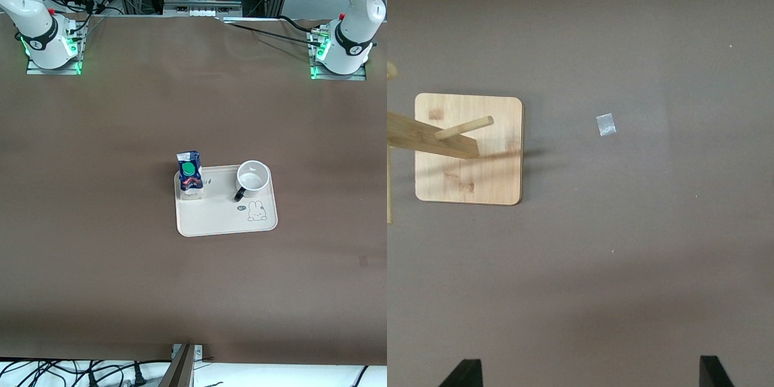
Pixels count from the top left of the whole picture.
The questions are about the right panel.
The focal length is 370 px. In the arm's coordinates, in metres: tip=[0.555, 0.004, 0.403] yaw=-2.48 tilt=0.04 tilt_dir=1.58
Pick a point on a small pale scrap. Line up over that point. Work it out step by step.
Small pale scrap: at (606, 126)
Where the gripper would land: (616, 235)
Offset right in the image ≈ -0.012 m
Offset up in the image ≈ 0.165 m
Image right, in the arm's axes = (cos(yaw), sin(yaw)) = (cos(-2.48), sin(-2.48)) = (-0.789, -0.614)
Image up, in the arm's axes = (-sin(yaw), cos(yaw)) = (0.614, -0.789)
Move = offset right × image right + offset up × image up = -0.012 × (-0.789, -0.614) + 0.165 × (0.614, -0.789) = (0.111, -0.123) m
Target = tip + move = (0.555, 0.004) + (0.111, -0.123) = (0.666, -0.119) m
Length of the move = √(0.111² + (-0.123)²) = 0.166 m
Lined up to begin with (within 0.02 m)? 0.166 ≥ 0.02, so no
